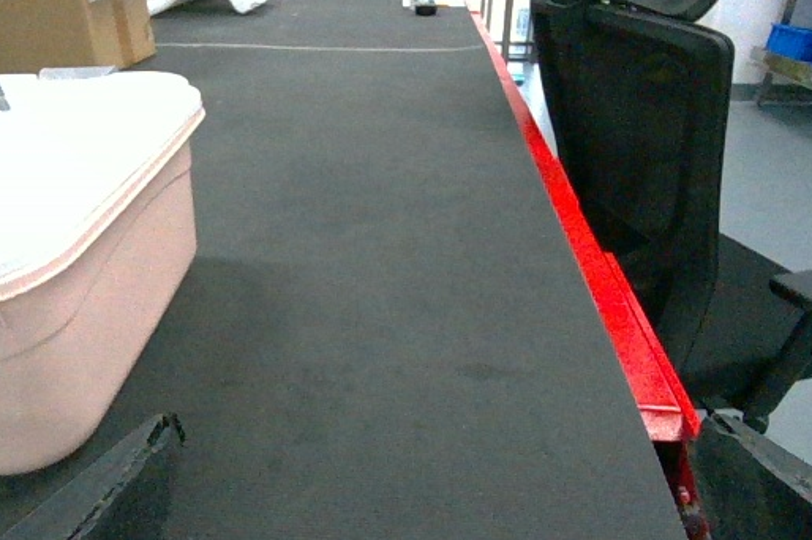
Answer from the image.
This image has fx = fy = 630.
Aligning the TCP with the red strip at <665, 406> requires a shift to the right.
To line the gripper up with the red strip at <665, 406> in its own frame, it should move 7 inches to the right and 8 inches down.
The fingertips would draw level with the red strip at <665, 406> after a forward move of 10 inches.
